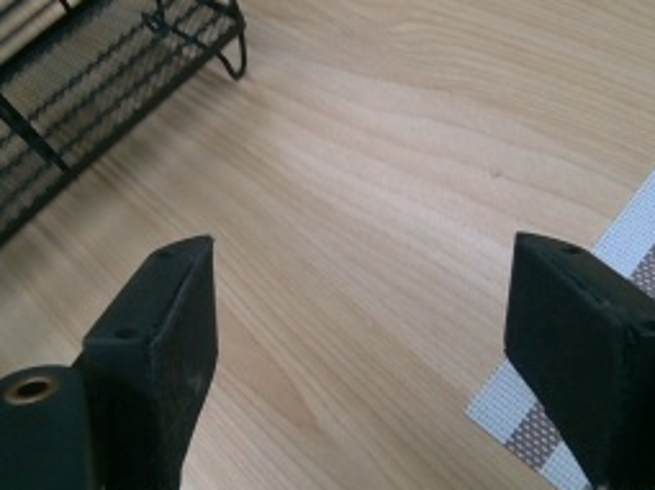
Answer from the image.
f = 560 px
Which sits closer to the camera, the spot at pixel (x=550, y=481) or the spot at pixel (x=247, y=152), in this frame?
The spot at pixel (x=550, y=481).

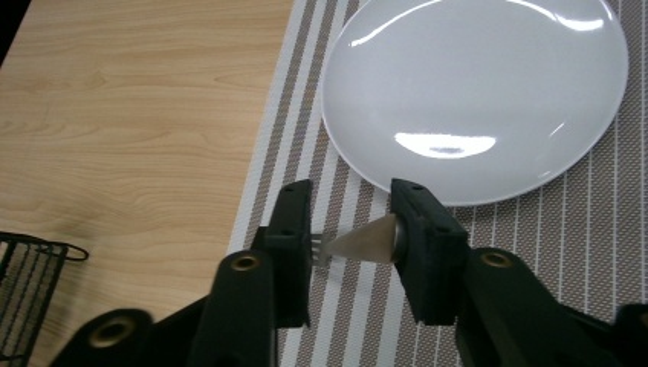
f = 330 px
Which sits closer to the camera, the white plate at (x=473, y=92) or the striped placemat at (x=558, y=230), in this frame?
The striped placemat.

